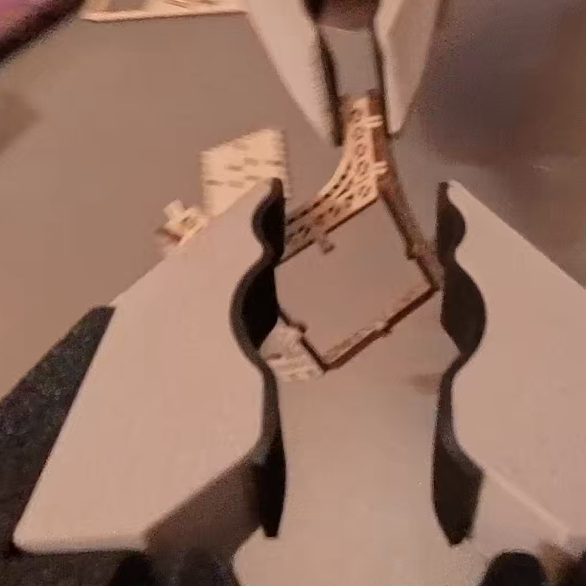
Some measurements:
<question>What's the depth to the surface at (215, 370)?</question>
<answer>Estimated at 8.6 centimetres.</answer>
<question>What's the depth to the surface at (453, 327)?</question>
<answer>Estimated at 10.8 centimetres.</answer>
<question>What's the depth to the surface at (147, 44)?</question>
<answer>Estimated at 40.8 centimetres.</answer>
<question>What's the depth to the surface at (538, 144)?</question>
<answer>Estimated at 26.1 centimetres.</answer>
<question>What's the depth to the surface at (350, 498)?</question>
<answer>Estimated at 25.4 centimetres.</answer>
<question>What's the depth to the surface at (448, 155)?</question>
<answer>Estimated at 28.1 centimetres.</answer>
